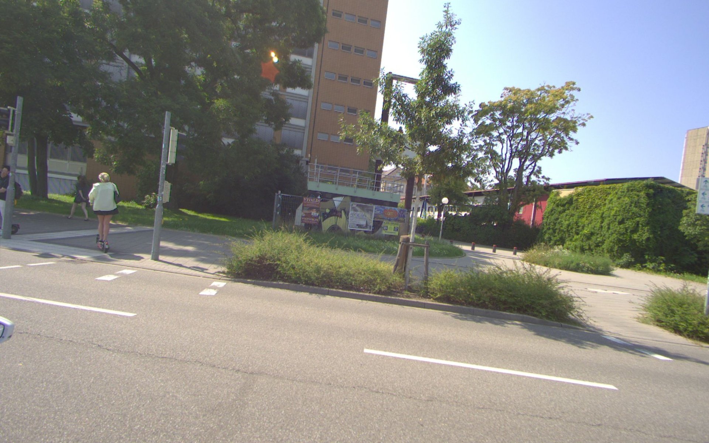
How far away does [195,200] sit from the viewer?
2783 cm

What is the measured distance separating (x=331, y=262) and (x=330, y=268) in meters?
0.22

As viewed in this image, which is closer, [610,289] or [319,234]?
[610,289]

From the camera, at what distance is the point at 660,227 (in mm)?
24434

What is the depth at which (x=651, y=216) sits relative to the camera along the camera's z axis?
24423 mm

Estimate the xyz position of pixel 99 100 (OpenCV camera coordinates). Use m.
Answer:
(-10.87, -5.32, 15.42)

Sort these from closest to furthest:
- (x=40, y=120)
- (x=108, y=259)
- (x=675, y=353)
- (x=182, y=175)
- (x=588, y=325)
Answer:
1. (x=675, y=353)
2. (x=588, y=325)
3. (x=108, y=259)
4. (x=40, y=120)
5. (x=182, y=175)

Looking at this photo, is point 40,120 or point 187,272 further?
point 40,120

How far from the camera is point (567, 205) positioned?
101 feet

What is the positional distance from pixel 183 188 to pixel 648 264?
32.6m

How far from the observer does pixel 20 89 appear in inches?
606

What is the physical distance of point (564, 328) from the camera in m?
7.29

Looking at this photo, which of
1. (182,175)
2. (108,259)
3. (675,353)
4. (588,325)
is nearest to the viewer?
(675,353)

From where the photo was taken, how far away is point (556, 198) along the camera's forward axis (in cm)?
3171

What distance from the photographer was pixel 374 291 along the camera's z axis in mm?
7900

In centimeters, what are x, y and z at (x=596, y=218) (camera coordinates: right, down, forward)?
(1839, -95, 2792)

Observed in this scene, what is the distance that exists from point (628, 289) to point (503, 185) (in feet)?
88.5

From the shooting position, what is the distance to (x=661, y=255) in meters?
25.1

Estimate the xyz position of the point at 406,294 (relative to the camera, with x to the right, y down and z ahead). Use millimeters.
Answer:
(1093, 1314, 7918)

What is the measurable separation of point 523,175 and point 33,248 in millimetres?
41971

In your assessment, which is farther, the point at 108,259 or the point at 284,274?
the point at 108,259

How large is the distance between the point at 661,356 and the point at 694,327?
102 inches

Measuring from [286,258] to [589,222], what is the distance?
28421 millimetres
